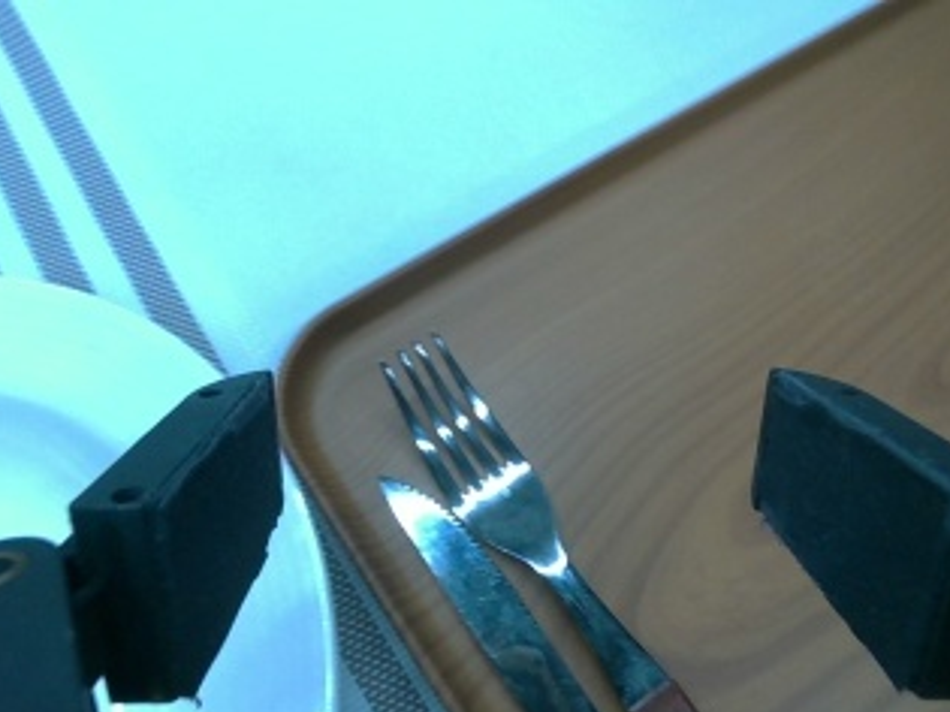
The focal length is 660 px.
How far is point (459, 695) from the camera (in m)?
0.157
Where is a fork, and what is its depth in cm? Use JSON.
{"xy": [493, 490], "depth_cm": 18.1}
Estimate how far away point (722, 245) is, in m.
0.223
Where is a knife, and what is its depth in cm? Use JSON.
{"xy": [468, 580], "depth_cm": 17.0}
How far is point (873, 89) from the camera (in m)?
0.262
